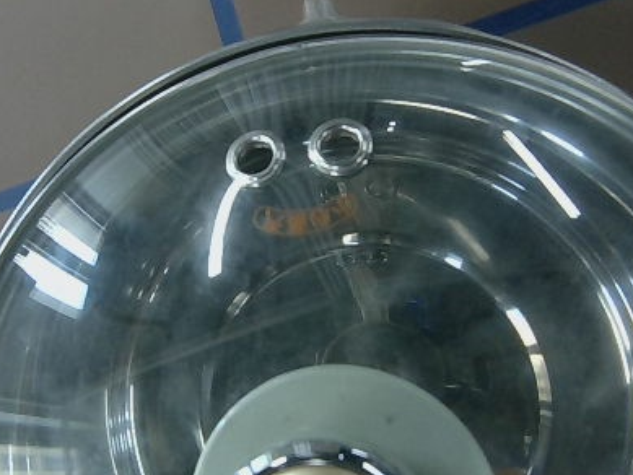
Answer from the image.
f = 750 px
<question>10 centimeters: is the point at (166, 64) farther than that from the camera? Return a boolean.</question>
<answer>true</answer>
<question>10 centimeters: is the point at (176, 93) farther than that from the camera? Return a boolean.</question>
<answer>true</answer>
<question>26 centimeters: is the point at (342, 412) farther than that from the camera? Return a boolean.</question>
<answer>false</answer>
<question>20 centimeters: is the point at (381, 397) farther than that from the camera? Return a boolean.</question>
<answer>false</answer>
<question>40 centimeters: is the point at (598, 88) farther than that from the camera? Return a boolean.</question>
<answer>false</answer>
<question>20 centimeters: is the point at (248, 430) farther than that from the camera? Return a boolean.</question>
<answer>false</answer>
